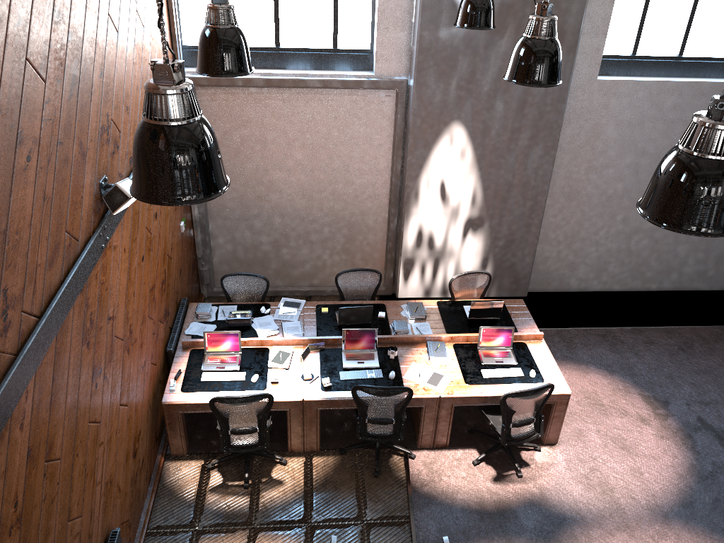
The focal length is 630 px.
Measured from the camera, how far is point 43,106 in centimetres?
369

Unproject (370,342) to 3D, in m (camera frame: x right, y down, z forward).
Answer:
(0.09, 0.77, 6.77)

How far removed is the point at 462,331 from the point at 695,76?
4.57 metres

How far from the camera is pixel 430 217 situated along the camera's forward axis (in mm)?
8294

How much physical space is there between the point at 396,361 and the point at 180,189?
4390mm

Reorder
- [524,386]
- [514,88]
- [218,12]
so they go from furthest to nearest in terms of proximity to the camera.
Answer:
[514,88] > [524,386] > [218,12]

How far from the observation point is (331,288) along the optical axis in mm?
9111

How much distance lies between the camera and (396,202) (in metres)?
8.44

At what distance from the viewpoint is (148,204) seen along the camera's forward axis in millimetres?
6079

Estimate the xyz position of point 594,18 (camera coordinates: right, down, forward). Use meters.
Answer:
(2.77, -3.00, 7.45)

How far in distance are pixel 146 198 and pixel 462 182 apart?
19.2 feet

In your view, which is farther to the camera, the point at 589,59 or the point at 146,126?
the point at 589,59

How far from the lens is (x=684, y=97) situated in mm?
8043

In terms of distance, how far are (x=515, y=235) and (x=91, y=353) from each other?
5.81 metres

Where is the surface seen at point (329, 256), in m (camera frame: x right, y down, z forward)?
(-0.46, -0.21, 8.86)

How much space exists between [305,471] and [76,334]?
302cm

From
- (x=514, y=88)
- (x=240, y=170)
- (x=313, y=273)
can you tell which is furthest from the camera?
(x=313, y=273)

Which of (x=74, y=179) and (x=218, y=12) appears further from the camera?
(x=218, y=12)

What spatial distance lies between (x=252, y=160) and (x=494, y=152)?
3.08m

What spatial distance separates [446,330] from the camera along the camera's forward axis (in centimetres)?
725

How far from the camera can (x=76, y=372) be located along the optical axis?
13.7ft

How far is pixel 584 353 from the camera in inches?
322

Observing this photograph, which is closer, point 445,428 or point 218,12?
point 218,12
